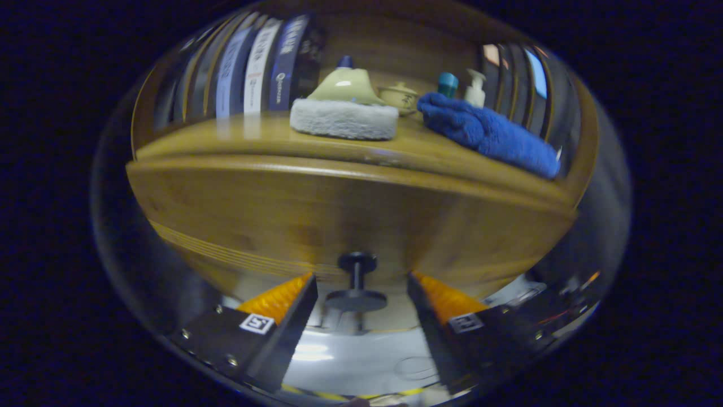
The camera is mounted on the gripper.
Q: does the point at [347, 167] exceed 5 centimeters in distance from the camera
Answer yes or no.
A: Yes.
Q: How far back from the lens is the point at [416, 91]?
A: About 33.0 centimeters.
Q: At what distance from the camera does the point at [248, 222] appear?
A: About 10.7 centimeters.
Q: So how far away from us is the point at [381, 170] in this picture?
A: About 9.4 centimeters.
Q: From where the camera stands, is the point at [407, 241] or the point at [449, 183] closer?
A: The point at [449, 183].
Q: The point at [381, 170] from the point at [347, 167], distance?
A: About 1.8 centimeters.
Q: what is distance of the point at [294, 150] to the camera
A: About 8.9 centimeters.
Q: How long would a straight line from the point at [449, 183] to the point at [248, 222] be?
A: About 13.0 centimeters.
